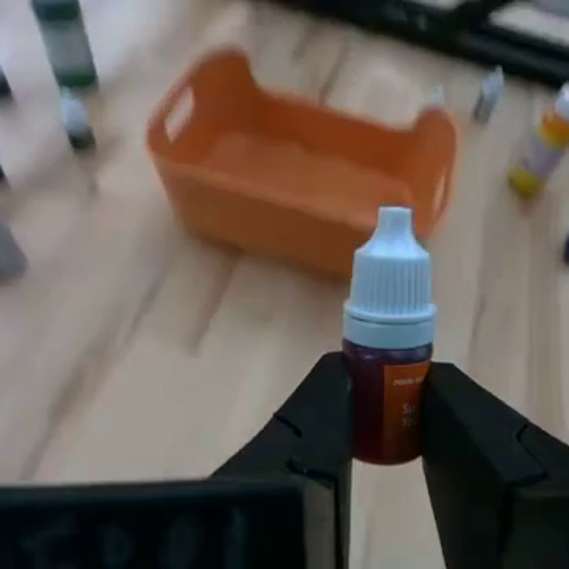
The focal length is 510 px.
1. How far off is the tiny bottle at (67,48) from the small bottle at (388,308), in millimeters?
446 millimeters
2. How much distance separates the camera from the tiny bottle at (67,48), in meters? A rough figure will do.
0.42 meters
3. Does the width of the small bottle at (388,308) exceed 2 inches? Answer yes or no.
No
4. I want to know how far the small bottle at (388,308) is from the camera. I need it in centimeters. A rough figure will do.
9 centimeters
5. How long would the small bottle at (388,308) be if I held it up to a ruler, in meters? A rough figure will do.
0.05 meters
